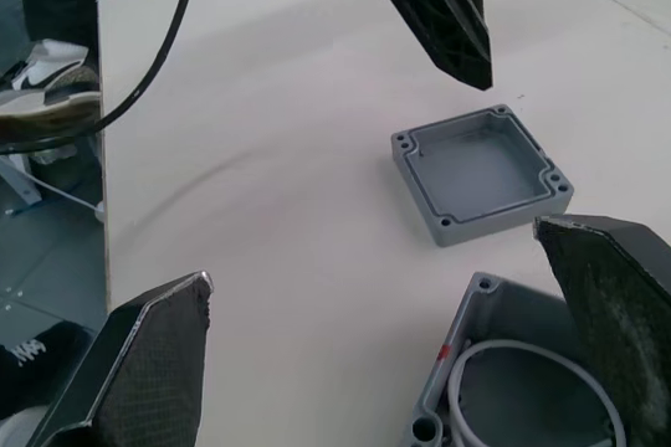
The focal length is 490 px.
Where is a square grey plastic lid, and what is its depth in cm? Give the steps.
Pixel: (480, 179)
Endpoints: (411, 192), (544, 155)
Apparent size = √((544 - 411)² + (192 - 155)²) = 138 px
Real size ≈ 7.2 cm
Distance from the camera = focal length · real size / apparent size = 490 · 7.2 / 138 = 25.6 cm
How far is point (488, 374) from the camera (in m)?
0.184
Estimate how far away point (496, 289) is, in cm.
17.1
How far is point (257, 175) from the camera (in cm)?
27.6
